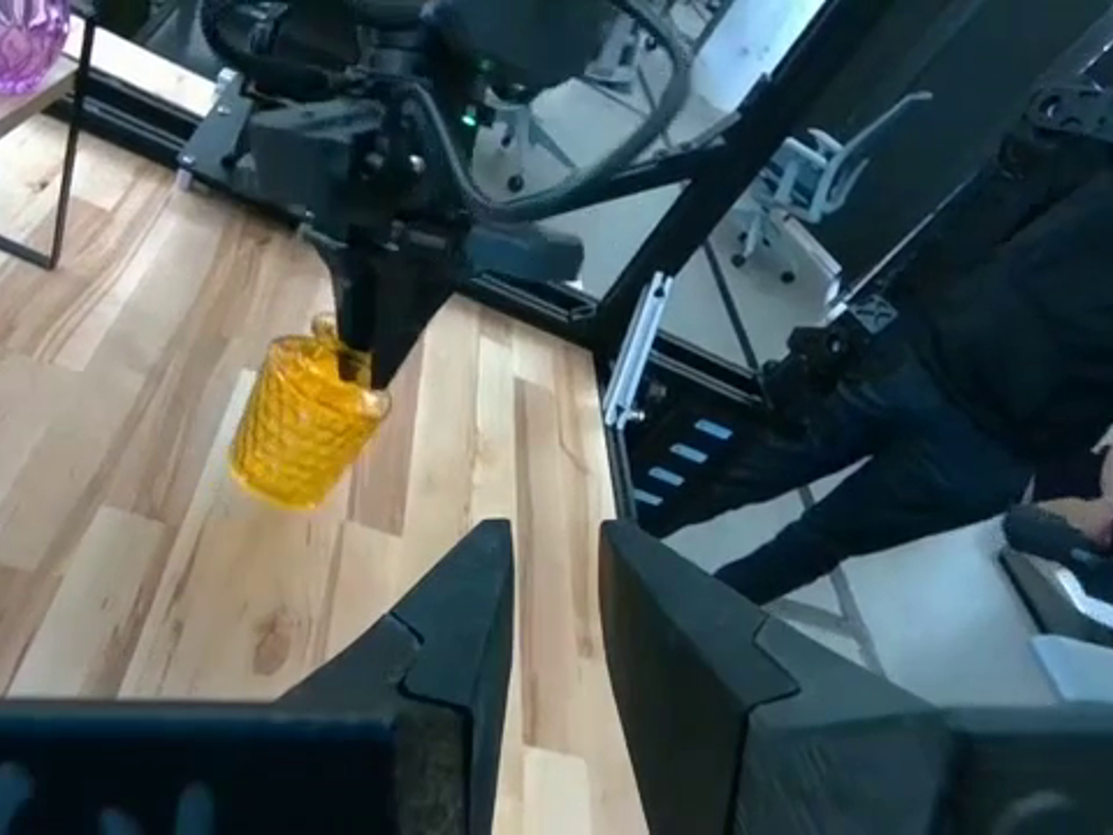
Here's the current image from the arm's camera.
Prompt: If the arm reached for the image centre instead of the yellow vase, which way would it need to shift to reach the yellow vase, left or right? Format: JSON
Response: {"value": "left"}

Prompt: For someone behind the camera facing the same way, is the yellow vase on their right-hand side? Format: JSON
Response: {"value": "no"}

